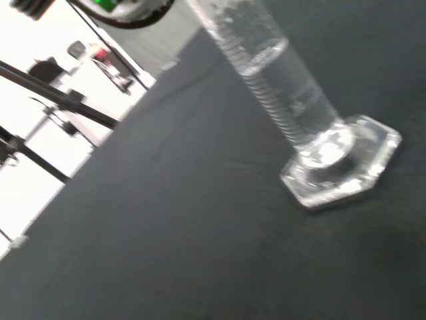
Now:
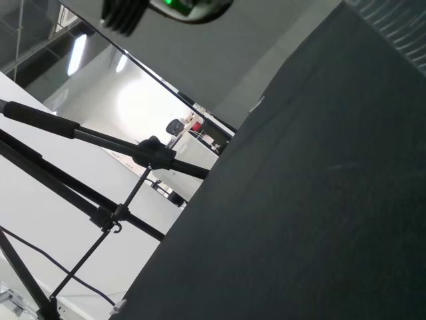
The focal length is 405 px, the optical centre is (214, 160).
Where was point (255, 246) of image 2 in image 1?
[158, 212]
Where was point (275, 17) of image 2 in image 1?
out of view
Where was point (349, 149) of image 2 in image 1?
[240, 149]
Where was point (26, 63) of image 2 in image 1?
out of view
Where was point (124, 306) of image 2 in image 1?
[24, 242]
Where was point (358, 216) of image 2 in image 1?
[235, 207]
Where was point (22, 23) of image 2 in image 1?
out of view
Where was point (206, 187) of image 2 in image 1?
[114, 139]
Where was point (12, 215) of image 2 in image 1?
out of view
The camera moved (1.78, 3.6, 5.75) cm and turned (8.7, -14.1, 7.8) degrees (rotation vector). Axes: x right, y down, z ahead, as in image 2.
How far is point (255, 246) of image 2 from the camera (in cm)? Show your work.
In image 1: (158, 212)
Lens distortion: small
Corrected for the turn = (158, 212) rotated by (-8.7, 14.1, -7.8) degrees = (270, 277)
Parallax in y = 277 - 246 = 31 px
Pixels from centre = 277 - 160 = 117 px
Depth = (focal length · move down - pixels from centre · move ahead) / parallax = (405 · 3.6 - 117 · 5.75) / 31 = (1458 - 672.75) / 31 = 785.25 / 31 = 25.3 cm
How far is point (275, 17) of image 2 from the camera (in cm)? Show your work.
In image 1: out of view, so can't triangulate
Estimated depth ≈ 157.6 cm
